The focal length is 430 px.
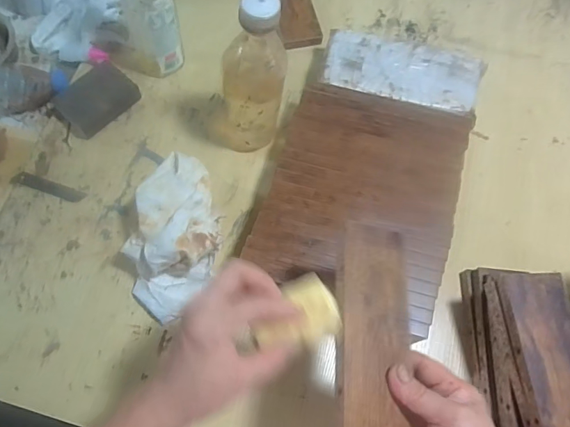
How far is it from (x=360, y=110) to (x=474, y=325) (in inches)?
11.53

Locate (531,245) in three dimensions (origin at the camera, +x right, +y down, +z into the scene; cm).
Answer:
(31.3, 4.4, 57.7)

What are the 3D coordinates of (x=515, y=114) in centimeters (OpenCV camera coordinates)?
(32.8, -13.9, 66.0)

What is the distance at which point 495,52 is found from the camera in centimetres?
70.1

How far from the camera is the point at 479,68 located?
2.000 feet

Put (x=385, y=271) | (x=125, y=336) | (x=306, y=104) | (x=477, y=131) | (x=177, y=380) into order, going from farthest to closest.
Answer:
(x=477, y=131) → (x=306, y=104) → (x=125, y=336) → (x=385, y=271) → (x=177, y=380)

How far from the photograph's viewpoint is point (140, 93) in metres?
0.614

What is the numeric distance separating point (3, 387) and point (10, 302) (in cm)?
9.8

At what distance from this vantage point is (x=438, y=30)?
2.339ft

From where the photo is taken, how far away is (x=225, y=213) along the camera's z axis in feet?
1.823

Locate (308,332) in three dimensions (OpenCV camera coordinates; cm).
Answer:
(1.7, 9.4, 33.4)

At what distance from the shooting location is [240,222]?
22.06 inches

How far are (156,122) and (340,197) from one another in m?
0.285

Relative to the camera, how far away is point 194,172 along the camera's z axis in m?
0.522

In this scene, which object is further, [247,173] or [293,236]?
[247,173]

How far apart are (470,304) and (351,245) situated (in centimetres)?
23.9

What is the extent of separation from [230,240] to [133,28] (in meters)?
0.307

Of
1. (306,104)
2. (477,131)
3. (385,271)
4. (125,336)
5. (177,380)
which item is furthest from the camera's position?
(477,131)

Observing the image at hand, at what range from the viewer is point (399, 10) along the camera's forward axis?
72.8cm

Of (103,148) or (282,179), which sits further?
(103,148)

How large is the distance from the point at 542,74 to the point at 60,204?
2.365 ft

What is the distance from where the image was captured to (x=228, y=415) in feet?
1.513

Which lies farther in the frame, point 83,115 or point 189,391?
point 83,115
